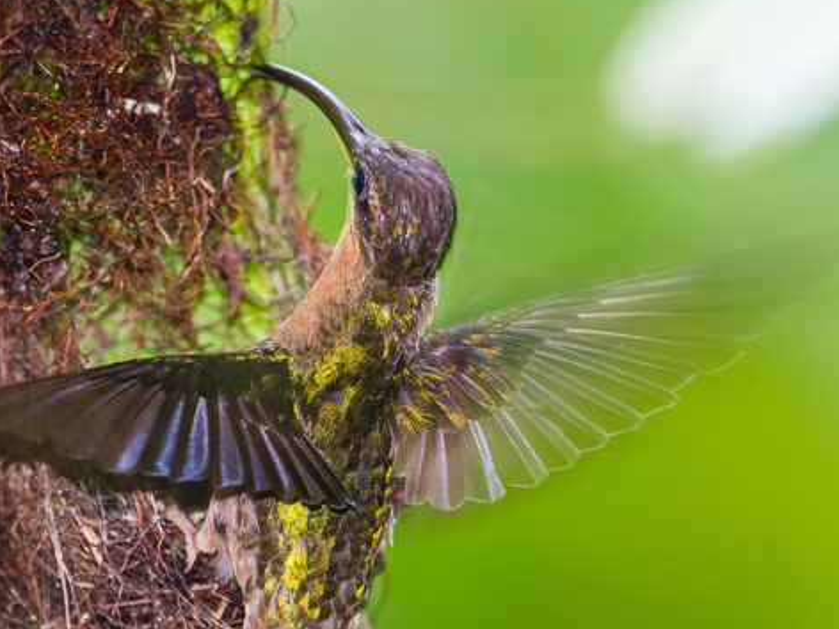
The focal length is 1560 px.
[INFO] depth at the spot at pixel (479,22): 287 millimeters
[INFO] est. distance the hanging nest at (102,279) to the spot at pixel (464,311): 64 millimeters
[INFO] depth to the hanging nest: 197 millimeters
